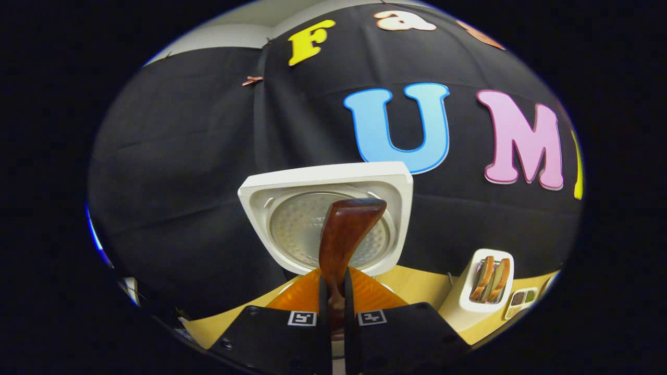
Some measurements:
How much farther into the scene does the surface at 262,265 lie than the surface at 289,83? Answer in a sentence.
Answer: The distance from the camera to the surface at 262,265 exceeds that to the surface at 289,83 by 284 mm.
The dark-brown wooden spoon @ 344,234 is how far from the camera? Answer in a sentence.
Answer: In this image, the depth of the dark-brown wooden spoon @ 344,234 is roughly 92 mm.
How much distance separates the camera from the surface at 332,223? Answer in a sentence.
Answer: The estimated depth of the surface at 332,223 from the camera is 91 mm.
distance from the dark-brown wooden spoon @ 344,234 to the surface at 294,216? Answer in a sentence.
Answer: The actual distance between the dark-brown wooden spoon @ 344,234 and the surface at 294,216 is close to 143 mm.
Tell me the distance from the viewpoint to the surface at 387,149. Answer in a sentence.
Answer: The estimated depth of the surface at 387,149 from the camera is 469 mm.
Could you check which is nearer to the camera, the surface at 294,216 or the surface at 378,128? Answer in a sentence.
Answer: Depth-wise, of the surface at 294,216 and the surface at 378,128, the nearer is the surface at 294,216.
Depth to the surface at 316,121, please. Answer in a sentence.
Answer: From where the picture was taken, the surface at 316,121 is about 615 mm away.
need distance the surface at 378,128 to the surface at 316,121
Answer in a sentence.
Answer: The direct distance between the surface at 378,128 and the surface at 316,121 works out to 272 mm.
